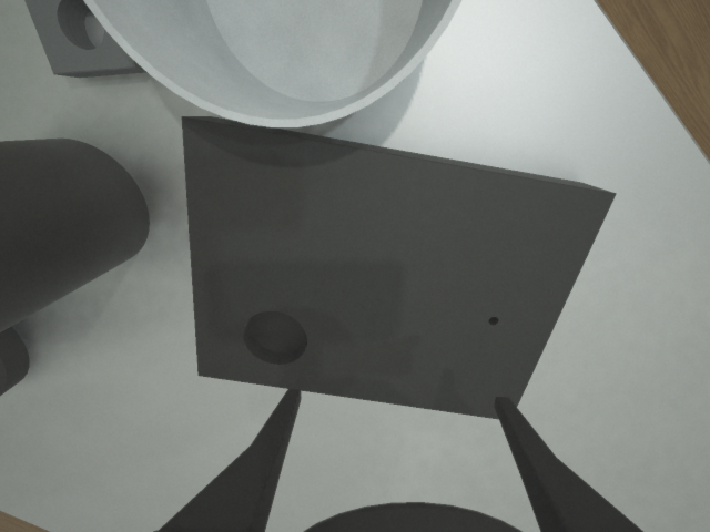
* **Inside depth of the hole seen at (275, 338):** 0.5 in
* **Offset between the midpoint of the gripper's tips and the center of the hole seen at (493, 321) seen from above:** 2.4 in
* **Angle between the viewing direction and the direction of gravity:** 24°
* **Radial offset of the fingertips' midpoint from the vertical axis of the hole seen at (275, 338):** 3.0 in
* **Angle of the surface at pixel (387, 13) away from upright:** 90°
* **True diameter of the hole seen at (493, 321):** 0.2 in
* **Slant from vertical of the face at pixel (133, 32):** 2°
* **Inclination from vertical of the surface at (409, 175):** 90°
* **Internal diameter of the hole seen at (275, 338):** 1.6 in
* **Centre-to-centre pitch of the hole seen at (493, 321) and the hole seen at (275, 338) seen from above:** 5.2 in
